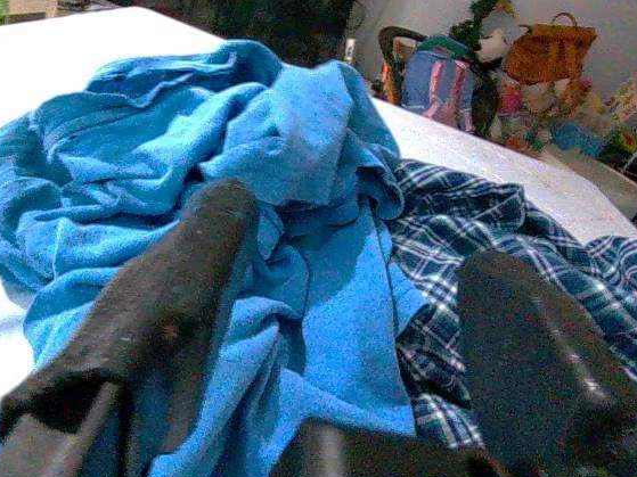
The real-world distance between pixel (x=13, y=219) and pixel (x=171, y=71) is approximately 106 mm.
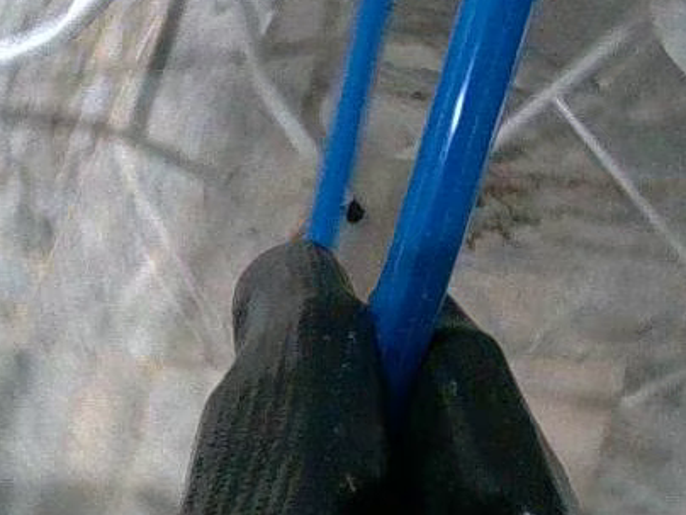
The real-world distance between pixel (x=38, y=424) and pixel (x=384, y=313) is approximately 738 mm.
